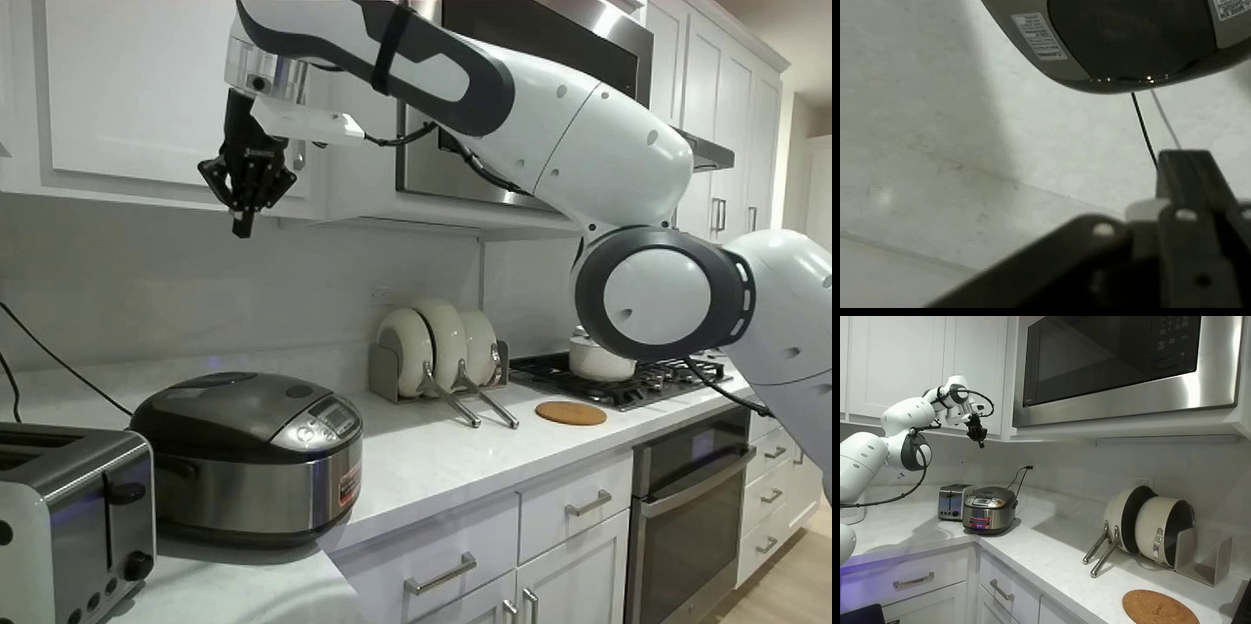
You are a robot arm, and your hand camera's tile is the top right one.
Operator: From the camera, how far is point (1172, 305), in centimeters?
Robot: In camera coordinates, point (1172, 305) has a depth of 9.2 cm.
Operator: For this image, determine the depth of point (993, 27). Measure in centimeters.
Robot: The range from the camera to point (993, 27) is 67.7 cm.
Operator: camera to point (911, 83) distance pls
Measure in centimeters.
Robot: In camera coordinates, point (911, 83) has a depth of 76.7 cm.
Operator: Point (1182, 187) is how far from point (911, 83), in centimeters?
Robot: Measured point to point, point (911, 83) and point (1182, 187) are 66.7 cm apart.
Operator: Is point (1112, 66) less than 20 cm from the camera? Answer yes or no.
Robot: No.
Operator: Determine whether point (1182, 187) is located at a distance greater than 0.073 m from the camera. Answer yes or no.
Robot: Yes.
